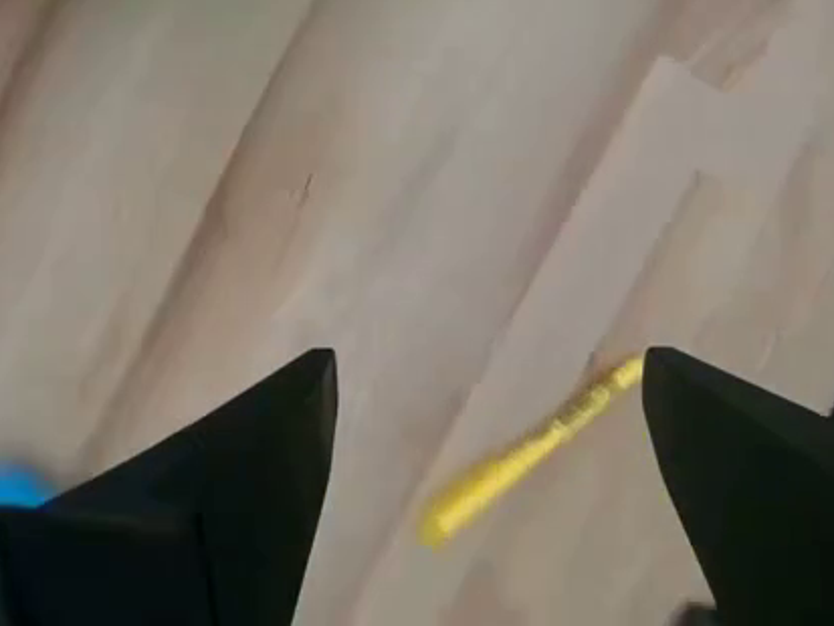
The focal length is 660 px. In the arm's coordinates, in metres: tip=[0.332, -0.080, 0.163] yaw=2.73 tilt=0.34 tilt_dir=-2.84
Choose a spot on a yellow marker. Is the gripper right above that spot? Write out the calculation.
Yellow marker: pixel (524, 465)
Spot straight below the gripper: (357, 262)
Offset right in the picture ~ 0.076 m
Offset up in the picture ~ -0.100 m
Picture right, in the arm's axes = (cos(yaw), sin(yaw)) = (cos(2.73), sin(2.73)) = (-0.916, 0.400)
Picture up, in the arm's axes = (-sin(yaw), cos(yaw)) = (-0.400, -0.916)
Move = offset right * picture right + offset up * picture up = 0.076 * (-0.916, 0.400) + (-0.100) * (-0.400, -0.916) = (-0.030, 0.122) m
New position = tip + move = (0.332, -0.080) + (-0.030, 0.122) = (0.302, 0.042) m
Length of the move = sqrt((-0.030)**2 + 0.122**2) = 0.126 m
Lined up (within 0.02 m)? 0.126 >= 0.02, so no
